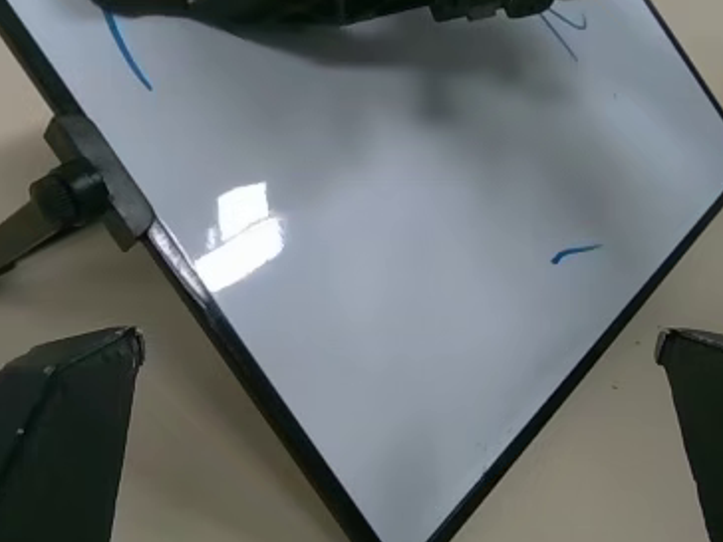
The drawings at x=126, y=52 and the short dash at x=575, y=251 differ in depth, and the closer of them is the drawings.
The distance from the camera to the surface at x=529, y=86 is 27.9 centimeters.
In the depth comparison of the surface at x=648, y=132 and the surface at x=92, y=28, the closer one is the surface at x=92, y=28.
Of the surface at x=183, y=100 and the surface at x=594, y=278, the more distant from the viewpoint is the surface at x=594, y=278.
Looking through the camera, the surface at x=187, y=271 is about 18.3 centimeters away.
